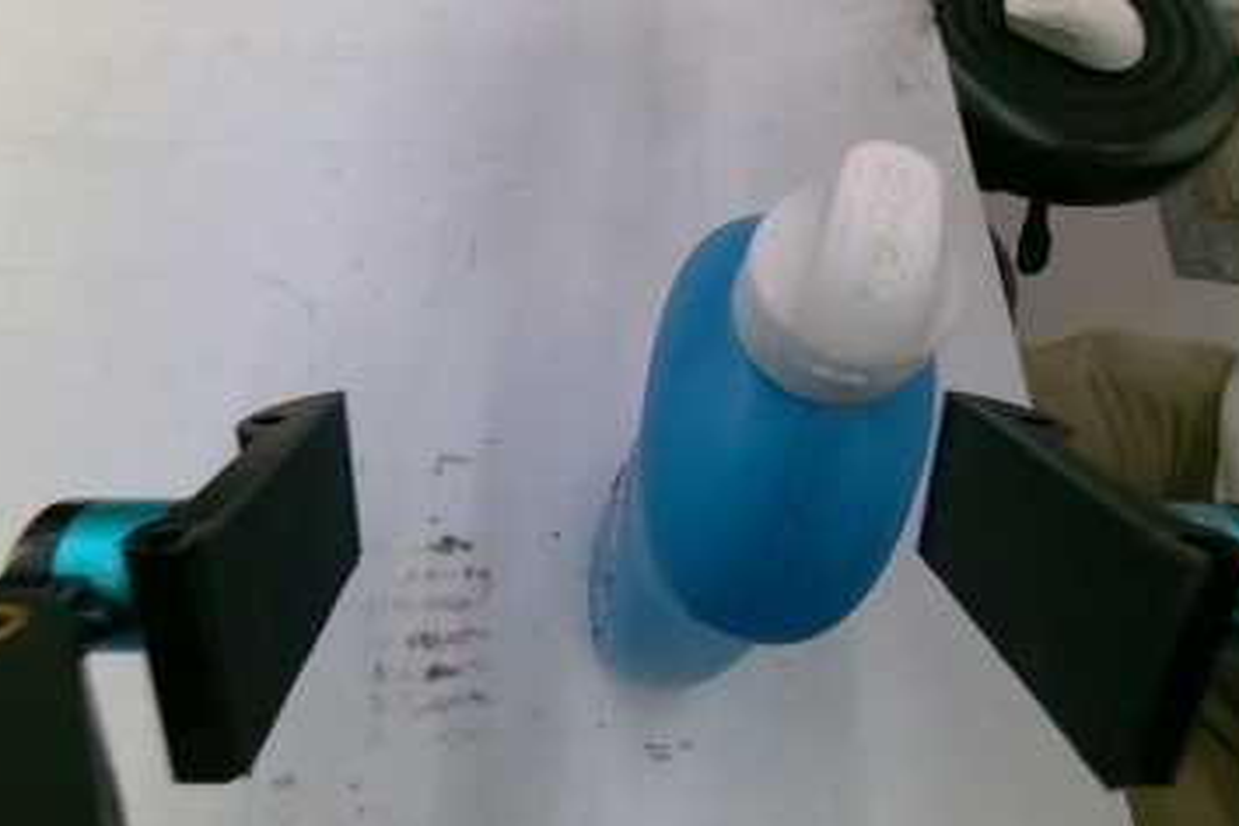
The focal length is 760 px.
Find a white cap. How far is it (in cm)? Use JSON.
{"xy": [845, 288], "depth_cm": 10.4}
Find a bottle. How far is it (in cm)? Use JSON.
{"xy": [761, 498], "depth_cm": 12.3}
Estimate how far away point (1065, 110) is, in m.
0.58
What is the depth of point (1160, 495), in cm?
42.1
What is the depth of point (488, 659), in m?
0.27
